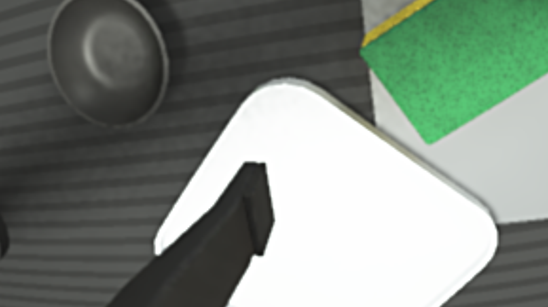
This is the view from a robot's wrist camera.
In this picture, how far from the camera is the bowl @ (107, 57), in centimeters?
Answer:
Its depth is about 37.2 cm.
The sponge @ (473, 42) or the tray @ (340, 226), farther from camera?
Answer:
It would be the tray.
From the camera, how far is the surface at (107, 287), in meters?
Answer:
0.491 m from the camera.
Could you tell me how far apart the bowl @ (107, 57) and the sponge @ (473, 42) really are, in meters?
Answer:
They're about 0.254 m apart.
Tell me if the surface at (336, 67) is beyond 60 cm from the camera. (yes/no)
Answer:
No
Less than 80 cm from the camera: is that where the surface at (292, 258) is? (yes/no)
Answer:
Yes
